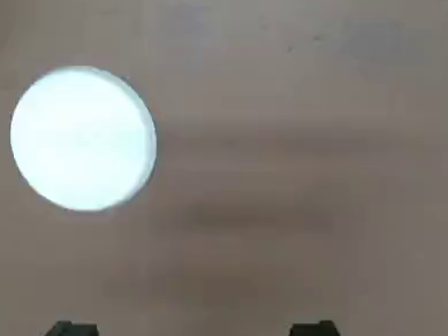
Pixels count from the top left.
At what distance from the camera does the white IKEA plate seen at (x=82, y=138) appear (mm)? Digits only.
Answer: 535
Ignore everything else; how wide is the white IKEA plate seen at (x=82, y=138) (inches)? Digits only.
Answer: 6.9
